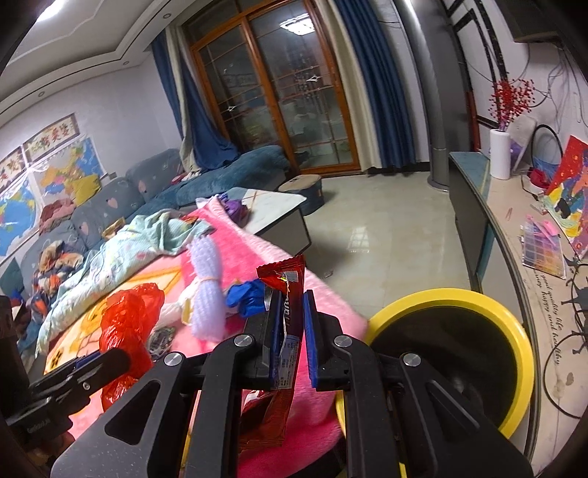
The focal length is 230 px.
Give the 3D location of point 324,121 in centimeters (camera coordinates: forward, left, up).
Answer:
(220.1, -35.1, 131.2)

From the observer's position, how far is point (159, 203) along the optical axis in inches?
85.22

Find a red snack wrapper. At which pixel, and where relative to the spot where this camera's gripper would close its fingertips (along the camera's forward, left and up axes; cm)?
(287, 331), offset (-2.7, 0.3, -0.6)

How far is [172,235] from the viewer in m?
0.580

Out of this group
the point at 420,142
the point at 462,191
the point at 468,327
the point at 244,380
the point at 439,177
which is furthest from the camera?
the point at 420,142

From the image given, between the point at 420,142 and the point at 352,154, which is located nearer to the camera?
the point at 420,142

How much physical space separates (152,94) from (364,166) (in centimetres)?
326.3

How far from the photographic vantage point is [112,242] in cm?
60.9

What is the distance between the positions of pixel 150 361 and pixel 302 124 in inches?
103.58

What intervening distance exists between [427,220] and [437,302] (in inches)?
46.90

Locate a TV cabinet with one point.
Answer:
(489, 235)

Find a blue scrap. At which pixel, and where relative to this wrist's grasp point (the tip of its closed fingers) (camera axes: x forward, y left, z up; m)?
[244,296], offset (0.144, 0.061, -0.033)

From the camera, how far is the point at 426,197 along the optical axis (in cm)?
147.8

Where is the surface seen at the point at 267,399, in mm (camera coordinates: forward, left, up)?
(82, 11, -70)

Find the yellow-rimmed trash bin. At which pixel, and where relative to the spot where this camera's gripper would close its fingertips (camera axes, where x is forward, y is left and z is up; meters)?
(452, 353), offset (0.158, -0.283, -0.162)

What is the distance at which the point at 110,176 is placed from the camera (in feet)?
7.264

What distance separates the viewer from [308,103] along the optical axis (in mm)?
2146

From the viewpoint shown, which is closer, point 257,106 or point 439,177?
point 439,177

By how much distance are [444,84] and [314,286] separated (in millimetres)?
1712

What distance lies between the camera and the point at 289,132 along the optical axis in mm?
2442

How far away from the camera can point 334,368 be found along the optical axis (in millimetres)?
67
